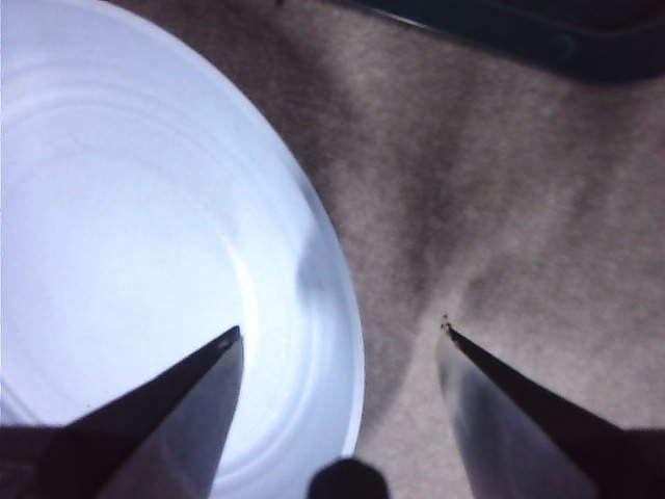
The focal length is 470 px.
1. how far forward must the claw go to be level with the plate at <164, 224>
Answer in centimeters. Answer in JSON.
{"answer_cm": 3.5}
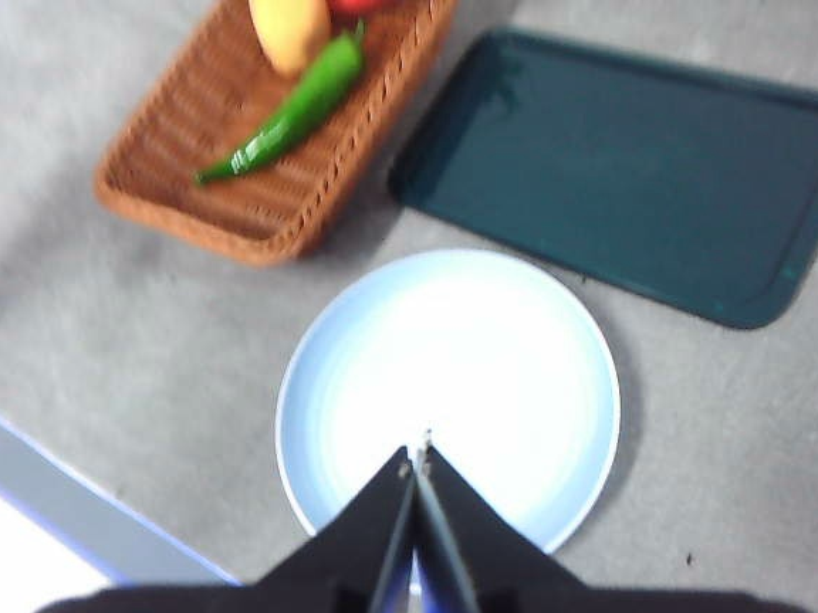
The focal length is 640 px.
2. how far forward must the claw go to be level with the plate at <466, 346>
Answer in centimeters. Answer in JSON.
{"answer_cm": 25.0}
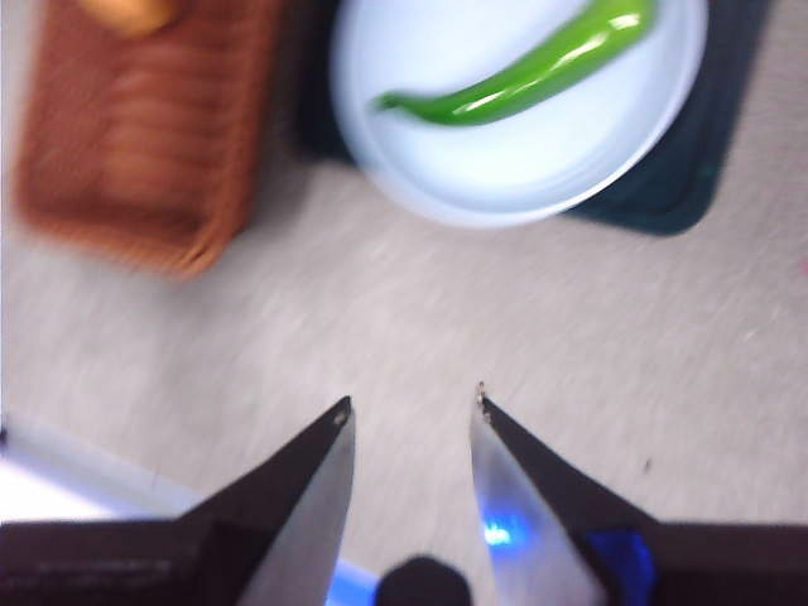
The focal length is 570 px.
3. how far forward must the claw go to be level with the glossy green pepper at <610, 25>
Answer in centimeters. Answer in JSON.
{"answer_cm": 20.3}
